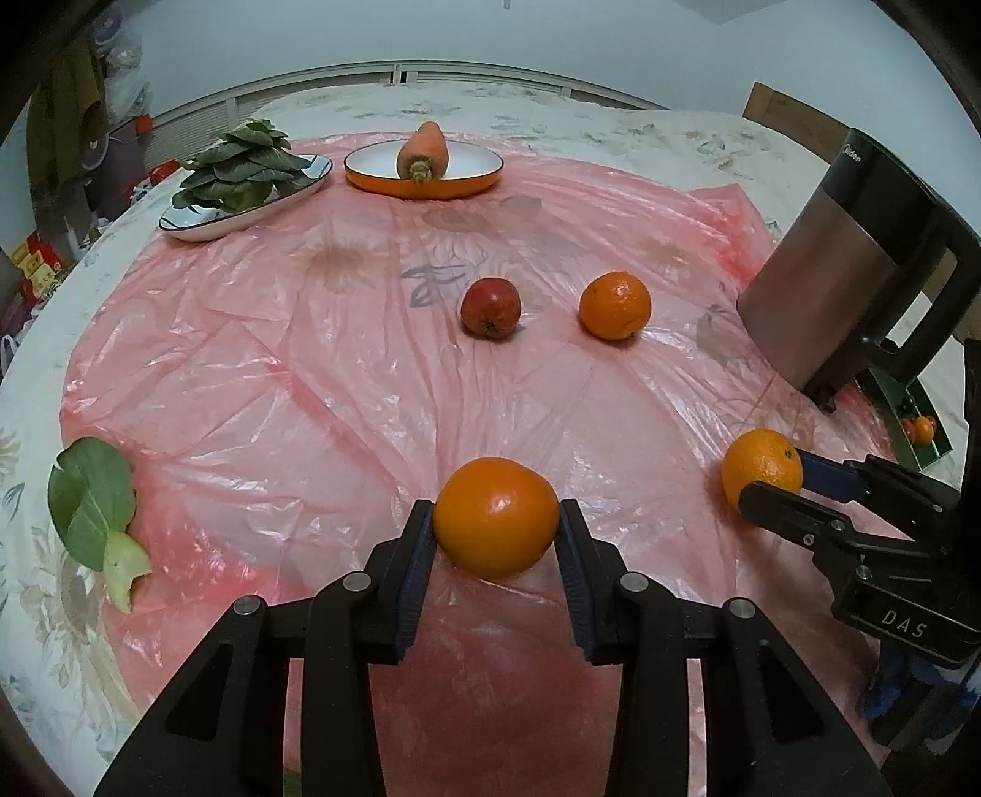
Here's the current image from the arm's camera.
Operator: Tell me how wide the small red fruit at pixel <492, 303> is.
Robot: Somewhere near 32 mm.
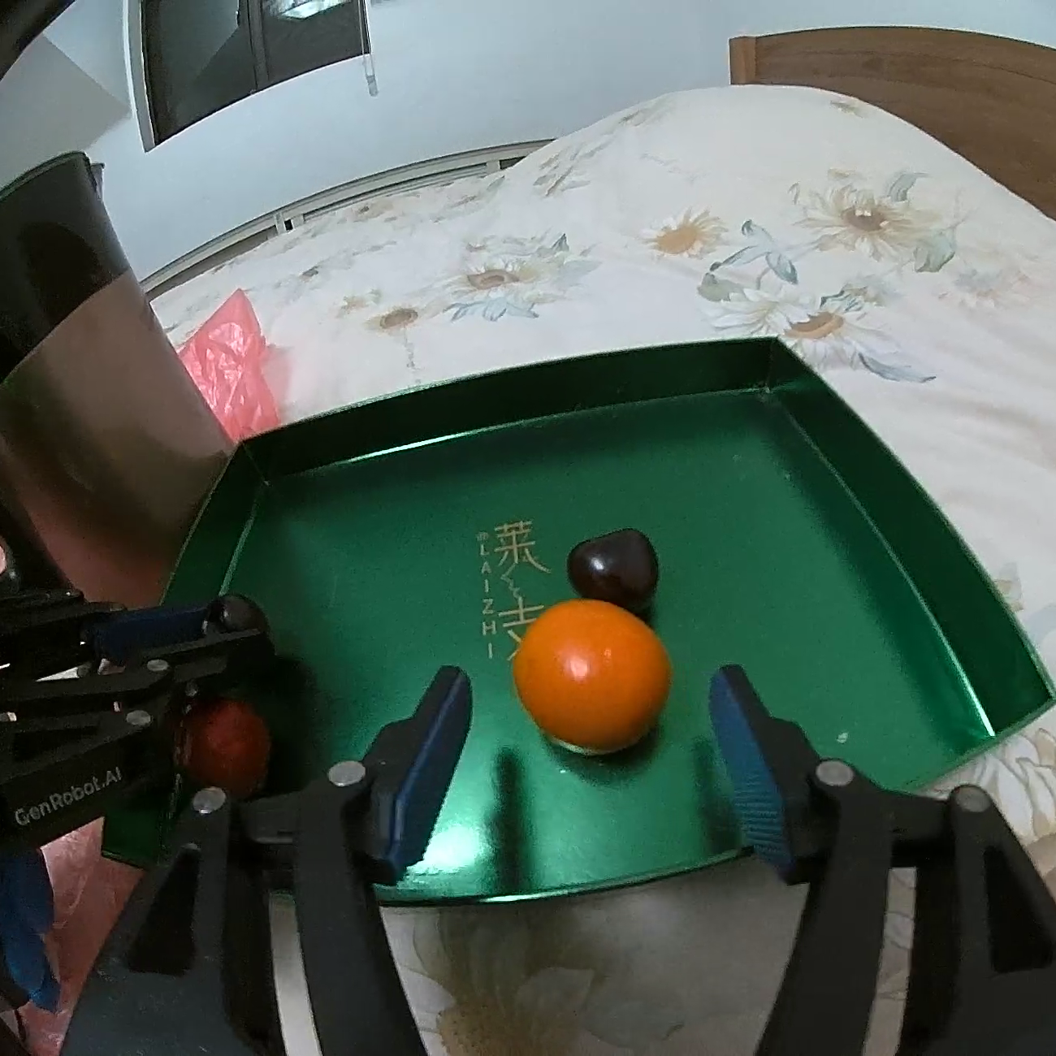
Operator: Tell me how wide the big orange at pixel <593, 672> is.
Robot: Somewhere near 37 mm.
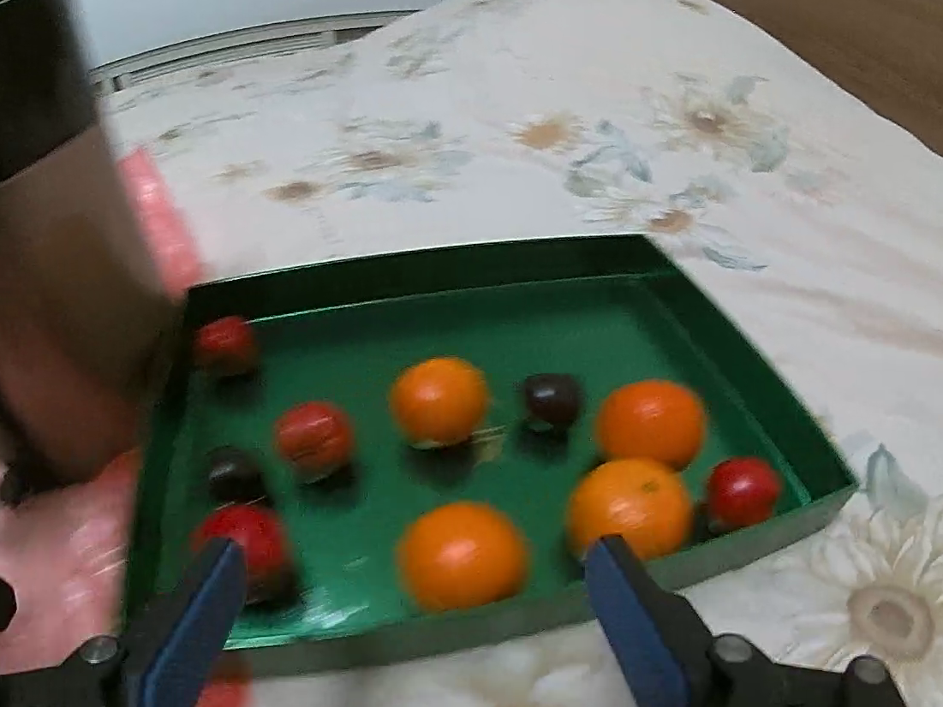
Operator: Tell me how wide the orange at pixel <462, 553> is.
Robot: Somewhere near 41 mm.
